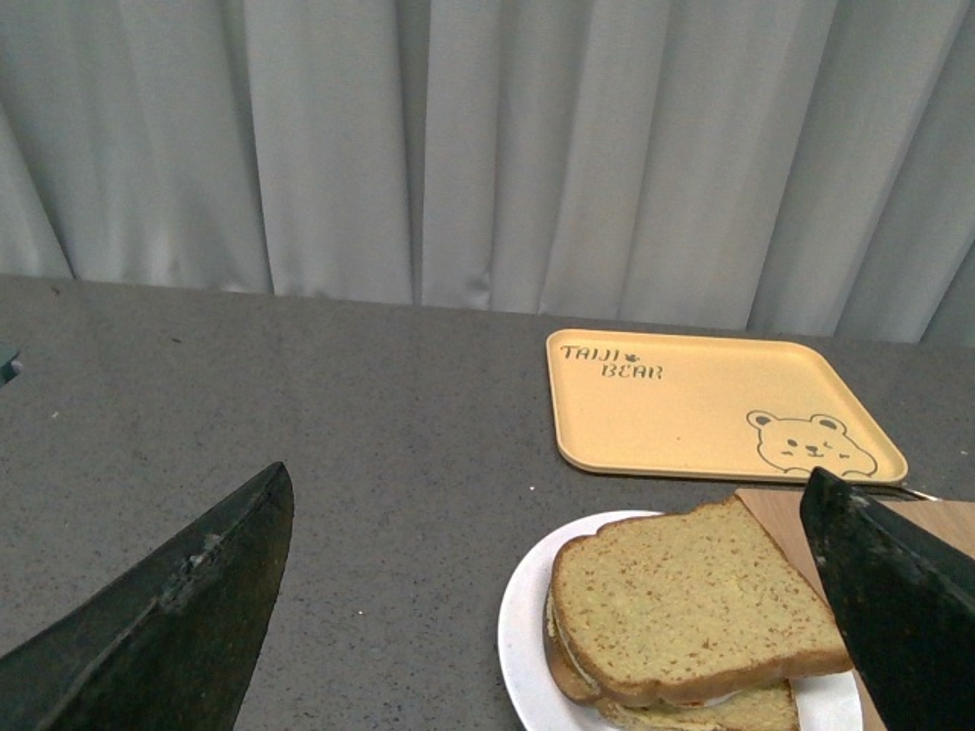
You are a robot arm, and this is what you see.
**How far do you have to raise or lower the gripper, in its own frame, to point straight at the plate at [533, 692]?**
Down by 24.3 cm

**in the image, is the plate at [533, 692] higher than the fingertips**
No

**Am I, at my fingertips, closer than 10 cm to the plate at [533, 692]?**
No

